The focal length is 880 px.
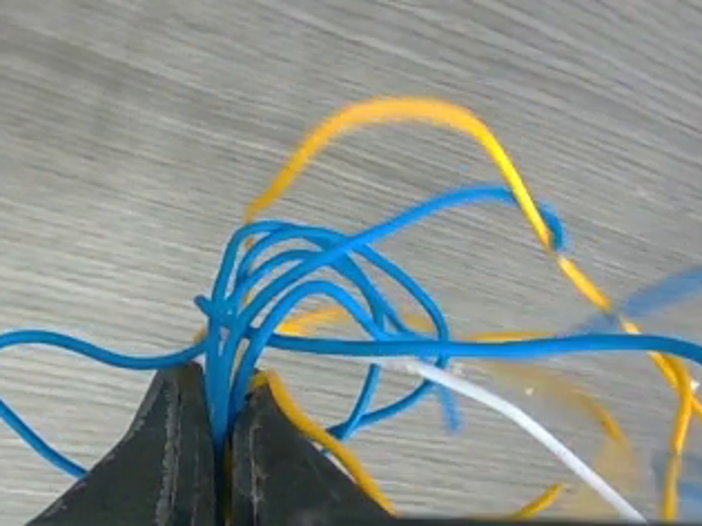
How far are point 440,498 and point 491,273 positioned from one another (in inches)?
3.47

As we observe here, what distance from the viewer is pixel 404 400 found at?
0.29m

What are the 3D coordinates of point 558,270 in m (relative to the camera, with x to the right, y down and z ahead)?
(0.069, 0.003, 0.306)

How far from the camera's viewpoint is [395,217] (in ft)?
0.87

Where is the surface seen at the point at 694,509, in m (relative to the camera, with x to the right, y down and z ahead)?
(0.145, 0.105, 0.391)

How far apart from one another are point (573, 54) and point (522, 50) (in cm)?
1.9

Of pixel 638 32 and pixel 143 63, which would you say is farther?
pixel 638 32

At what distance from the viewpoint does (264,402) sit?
125 millimetres

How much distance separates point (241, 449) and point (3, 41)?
139 millimetres

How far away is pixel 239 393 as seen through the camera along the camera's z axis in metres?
0.13

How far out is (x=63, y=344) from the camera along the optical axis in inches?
9.01

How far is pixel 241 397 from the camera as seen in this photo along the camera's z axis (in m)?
0.13

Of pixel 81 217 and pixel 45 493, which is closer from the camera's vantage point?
pixel 81 217

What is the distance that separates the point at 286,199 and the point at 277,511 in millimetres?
170

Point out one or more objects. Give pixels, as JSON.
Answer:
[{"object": "blue cable", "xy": [482, 346]}]

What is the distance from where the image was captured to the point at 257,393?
12.9 centimetres

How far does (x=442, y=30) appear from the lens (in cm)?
25.2
